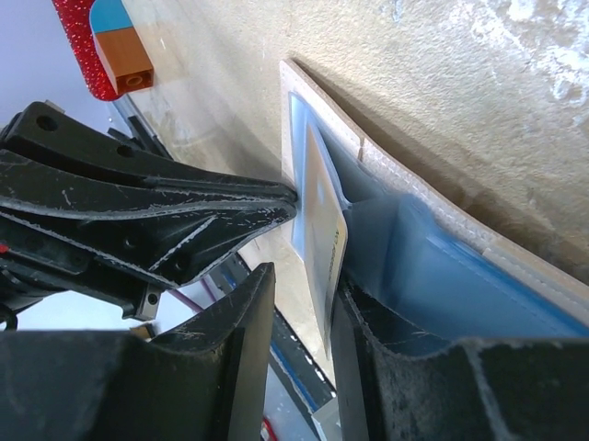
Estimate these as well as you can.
> How far away from the viewer does the surface at (143, 287) sit?
About 0.192 m.
> Looking at this photo, what's the depth of the surface at (139, 177)?
About 0.161 m.
> Quick check: how far is the surface at (143, 287) from the surface at (567, 79)?
About 0.194 m.
> Figure out whether the surface at (421, 243) or the surface at (92, 147) is nearer the camera.
The surface at (421, 243).
> Of the two, the surface at (158, 229) and the surface at (567, 79), which is closest to the camera?
The surface at (567, 79).
